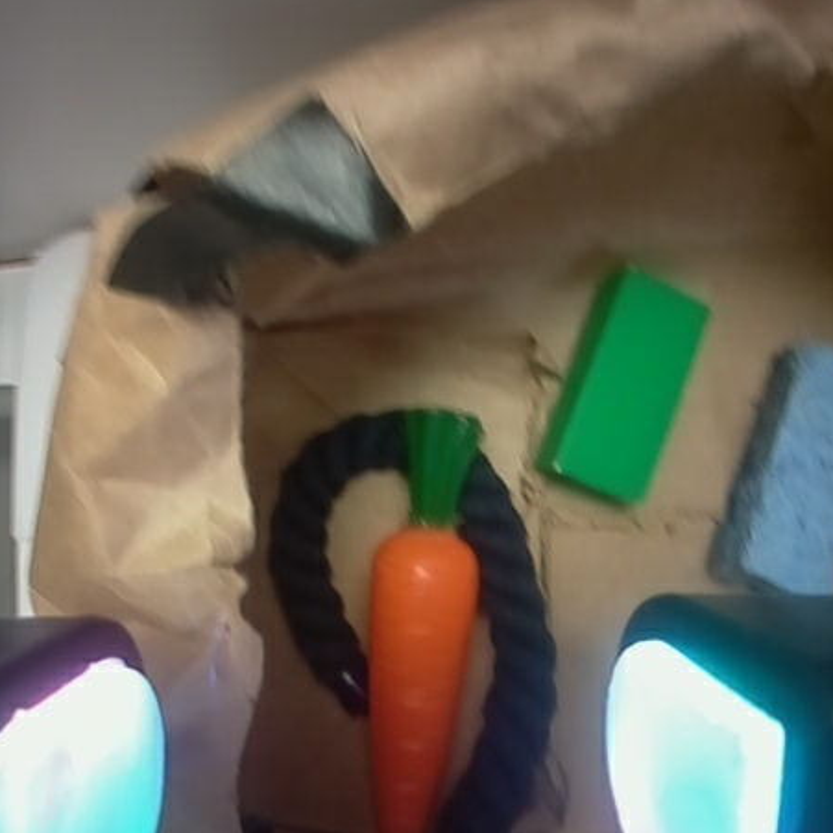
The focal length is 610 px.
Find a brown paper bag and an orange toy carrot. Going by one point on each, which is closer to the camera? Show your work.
Brown paper bag: at (157, 471), depth: about 8.5 cm
Orange toy carrot: at (422, 630), depth: about 15.3 cm
Compare the depths: 8.5 < 15.3
Closer: brown paper bag
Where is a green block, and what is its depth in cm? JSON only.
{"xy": [627, 381], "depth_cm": 16.5}
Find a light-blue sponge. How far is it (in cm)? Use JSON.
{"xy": [806, 468], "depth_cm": 15.3}
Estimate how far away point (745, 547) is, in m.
0.156
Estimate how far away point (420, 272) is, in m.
0.183
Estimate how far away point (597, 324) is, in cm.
17.1
